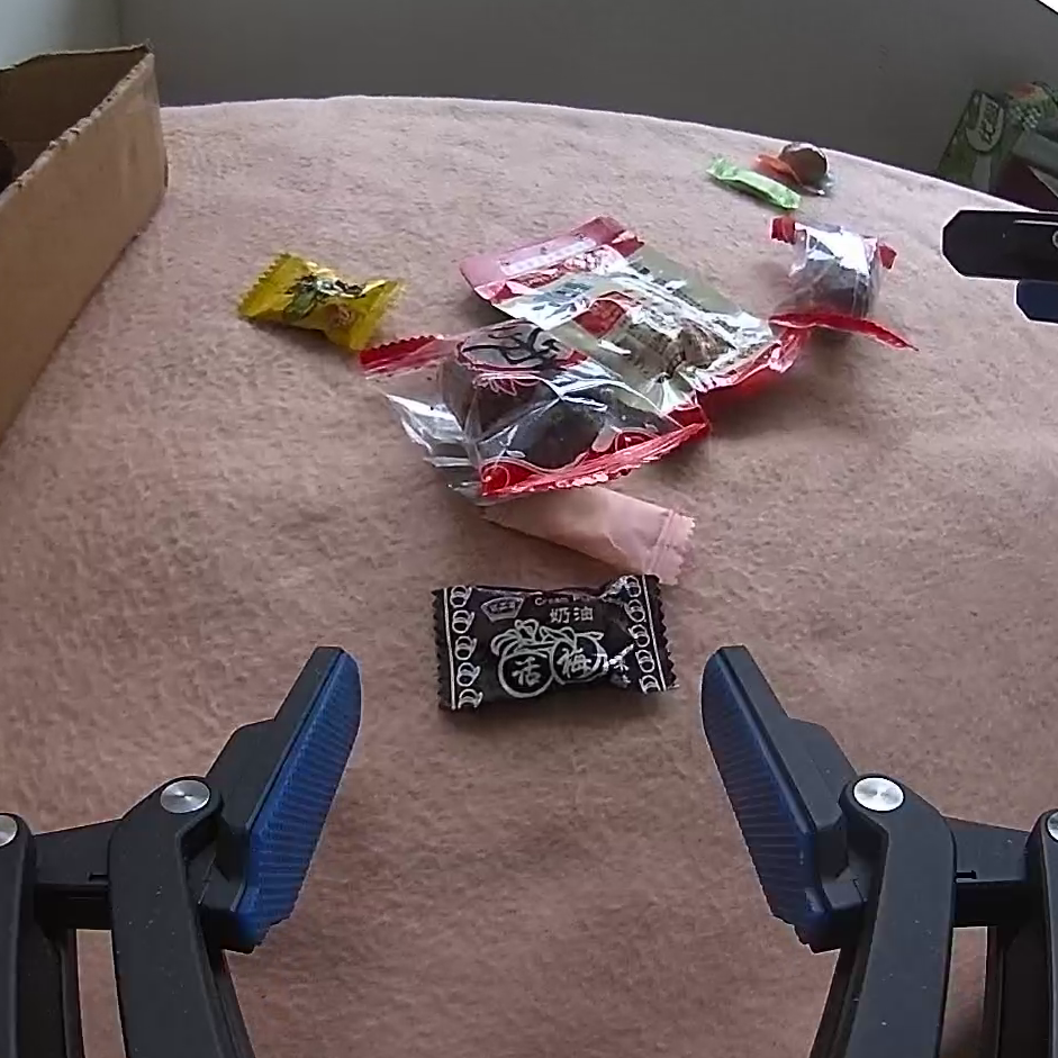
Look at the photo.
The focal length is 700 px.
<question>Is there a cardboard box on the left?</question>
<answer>Yes, part of a cardboard box is visible on the left.</answer>
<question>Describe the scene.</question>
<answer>Several wrapped candies and snack packets lie scattered on a pinkish, fuzzy cloth surface. A gripper with two blue-padded jaws reaches in from the bottom, and part of a cardboard box stands at the left.</answer>
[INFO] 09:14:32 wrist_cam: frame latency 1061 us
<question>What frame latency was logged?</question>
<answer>1061 us</answer>
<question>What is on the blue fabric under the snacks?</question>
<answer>The fabric under the snacks is pinkish, not blue.</answer>
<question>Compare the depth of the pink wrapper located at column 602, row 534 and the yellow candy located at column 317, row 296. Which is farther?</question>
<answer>yellow candy</answer>
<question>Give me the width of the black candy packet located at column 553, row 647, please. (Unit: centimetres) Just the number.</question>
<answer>2.2</answer>
